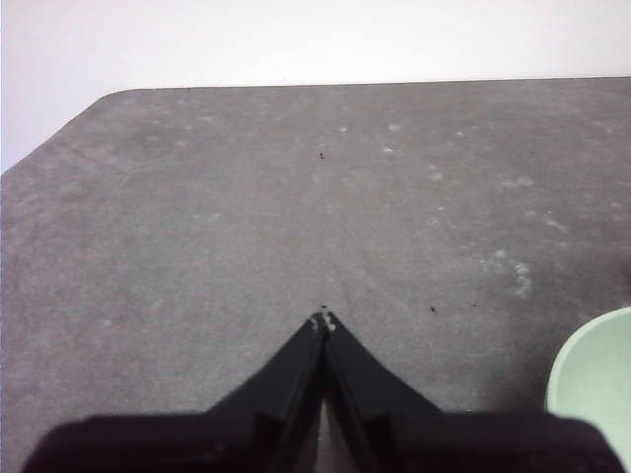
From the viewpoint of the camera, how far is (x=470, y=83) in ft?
2.362

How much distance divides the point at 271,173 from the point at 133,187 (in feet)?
0.457

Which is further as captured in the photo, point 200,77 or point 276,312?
point 200,77

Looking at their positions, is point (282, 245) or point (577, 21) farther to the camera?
point (577, 21)

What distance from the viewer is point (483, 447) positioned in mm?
52

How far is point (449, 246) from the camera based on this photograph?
35.9cm

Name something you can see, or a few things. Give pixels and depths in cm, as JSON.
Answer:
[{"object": "green bowl", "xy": [597, 378], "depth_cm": 20.2}]

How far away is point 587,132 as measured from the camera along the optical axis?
54.2 cm

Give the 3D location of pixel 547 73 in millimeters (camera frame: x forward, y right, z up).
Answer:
(736, 367, 268)

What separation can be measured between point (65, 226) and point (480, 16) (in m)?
0.642

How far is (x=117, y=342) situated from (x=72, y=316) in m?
0.046

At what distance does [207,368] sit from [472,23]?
66.3 centimetres

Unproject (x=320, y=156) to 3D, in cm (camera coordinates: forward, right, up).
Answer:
(50.7, -0.2, 9.2)

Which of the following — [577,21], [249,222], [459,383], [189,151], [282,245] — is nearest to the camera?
[459,383]

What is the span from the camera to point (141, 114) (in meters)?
0.641

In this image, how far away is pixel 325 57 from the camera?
0.719 meters

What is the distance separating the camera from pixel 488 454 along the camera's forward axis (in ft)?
0.170

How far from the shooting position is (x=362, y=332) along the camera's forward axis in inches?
11.23
